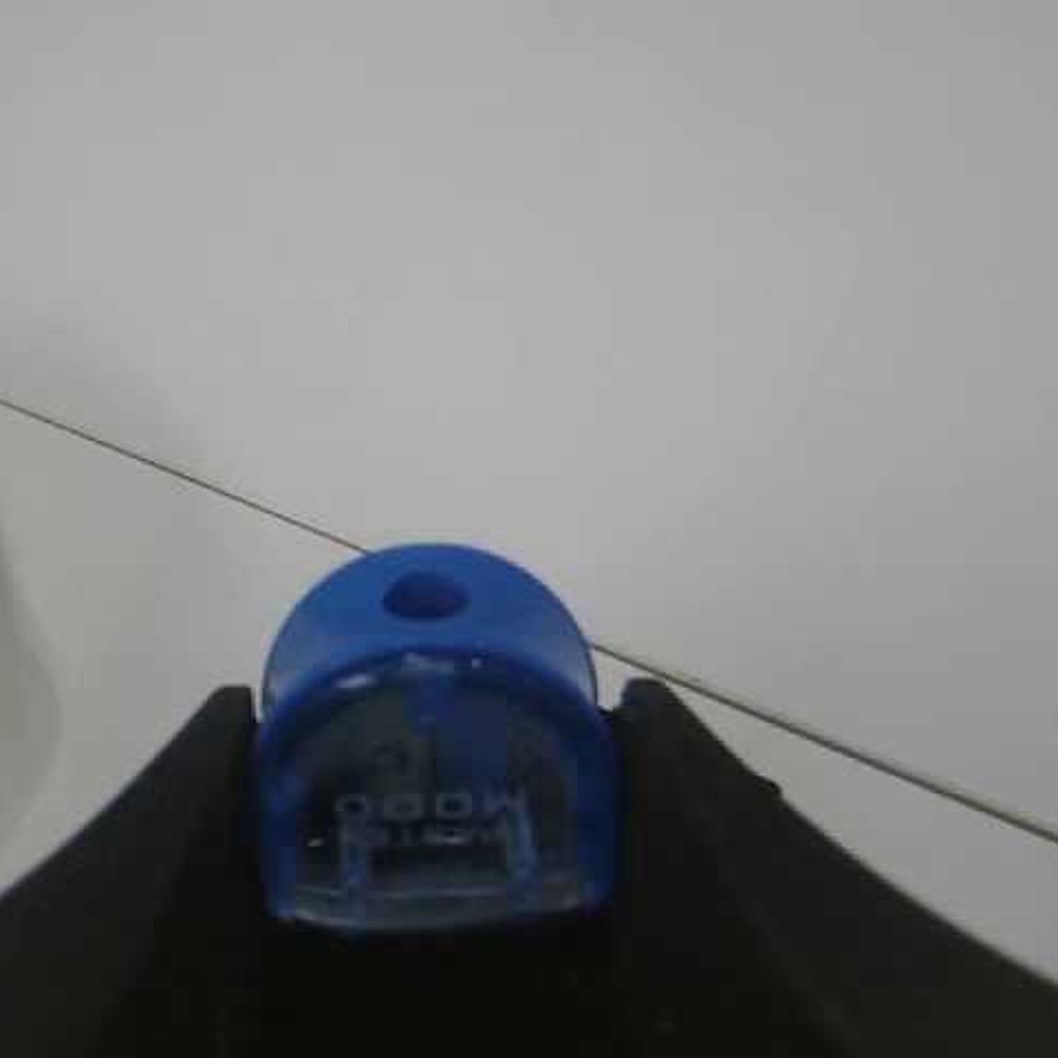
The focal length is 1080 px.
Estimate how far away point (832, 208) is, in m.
0.407
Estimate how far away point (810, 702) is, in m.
0.282
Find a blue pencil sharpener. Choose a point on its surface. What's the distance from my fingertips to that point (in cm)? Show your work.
Where the fingertips would meet: at (430, 713), depth ≈ 12.1 cm
Blue pencil sharpener: at (433, 765), depth ≈ 10.4 cm
Forward = object depth − fingertip depth = 10.4 − 12.1 = -1.7 cm
Right of the fingertips ≈ 0.0 cm
Down from the fingertips ≈ 0.1 cm
Total distance = √(forward² + right² + down²) = √((-1.7)² + 0.0² + 0.1²) = 1.7 cm
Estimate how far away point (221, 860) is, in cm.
9.6
